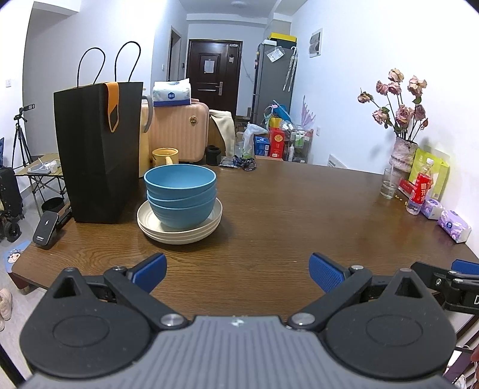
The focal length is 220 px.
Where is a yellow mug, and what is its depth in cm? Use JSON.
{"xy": [165, 156], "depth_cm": 71.4}
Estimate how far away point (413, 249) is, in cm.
48.5
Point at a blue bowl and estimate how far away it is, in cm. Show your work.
Position in the image: (177, 217)
Endpoints: (156, 215), (210, 212)
Apparent span = √((210 − 156)² + (215 − 212)²) = 54 px
True span ≈ 11.0 cm
Depth = focal length × true span / apparent span = 220 × 11.0 / 54 = 44.8 cm
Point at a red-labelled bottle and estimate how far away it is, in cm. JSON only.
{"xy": [423, 184], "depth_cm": 61.6}
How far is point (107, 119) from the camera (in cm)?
39.4
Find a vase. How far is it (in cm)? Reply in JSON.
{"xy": [403, 153], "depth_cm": 82.4}
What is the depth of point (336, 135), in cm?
177.7
